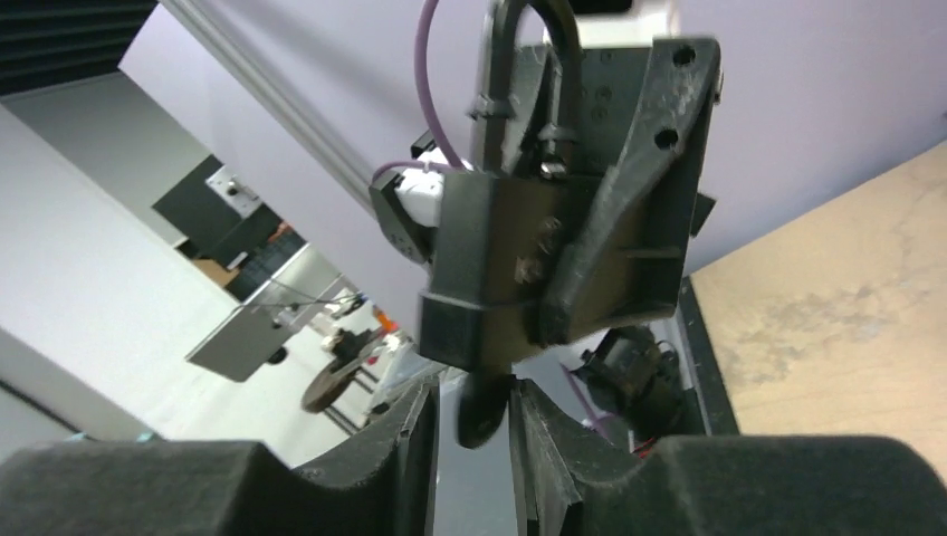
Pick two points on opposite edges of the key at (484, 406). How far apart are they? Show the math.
True span ≈ 1.4 cm
Endpoints: (458, 398), (503, 412)
Apparent span = √((503 - 458)² + (412 - 398)²) = 47 px
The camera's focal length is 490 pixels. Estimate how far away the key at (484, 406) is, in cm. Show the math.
Depth = focal length · true span / apparent span = 490 · 1.4 / 47 = 14.6 cm
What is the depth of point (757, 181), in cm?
68.5
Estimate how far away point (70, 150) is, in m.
2.535
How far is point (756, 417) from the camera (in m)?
0.499
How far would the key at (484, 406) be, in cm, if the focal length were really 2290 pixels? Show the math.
Depth = focal length · true span / apparent span = 2290 · 1.4 / 47 = 68.2 cm
